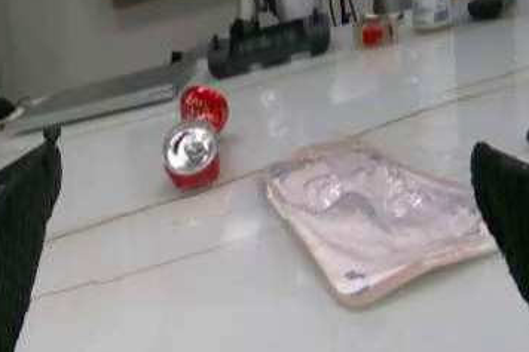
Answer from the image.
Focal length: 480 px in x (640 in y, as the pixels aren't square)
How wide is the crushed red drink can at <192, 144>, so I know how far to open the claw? 52mm
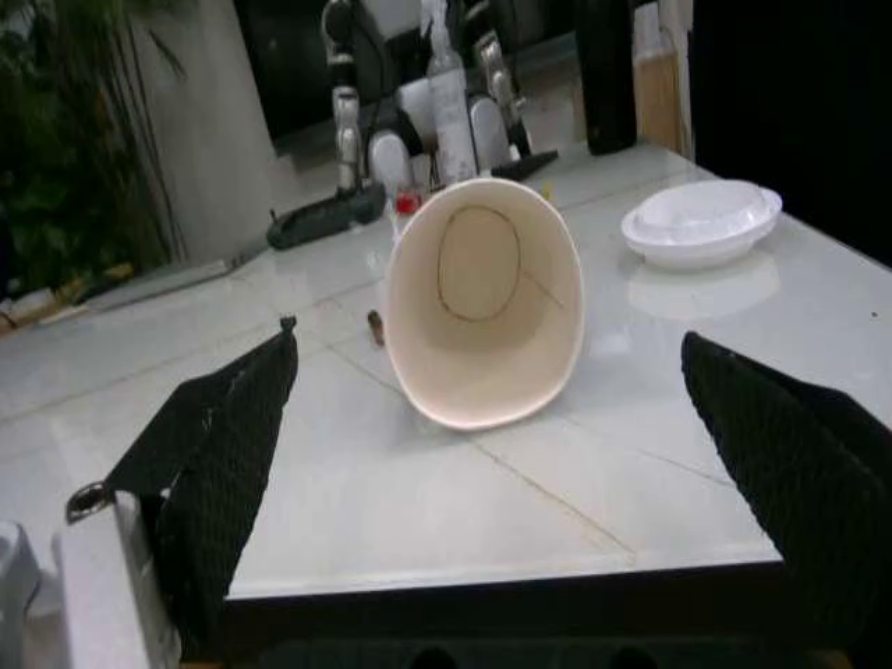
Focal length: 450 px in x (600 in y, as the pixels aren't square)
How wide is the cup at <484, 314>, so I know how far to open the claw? 90mm
